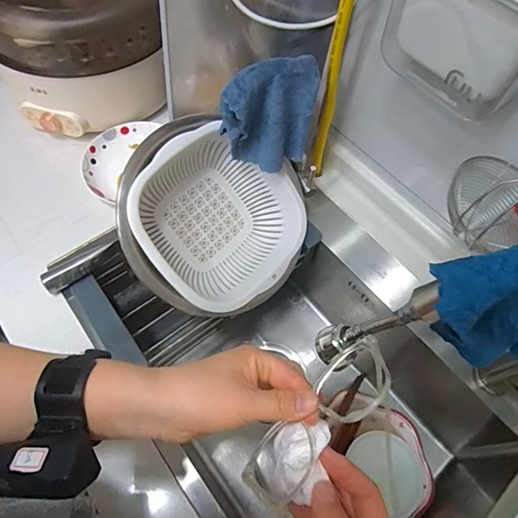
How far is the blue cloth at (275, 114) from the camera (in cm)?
57.2
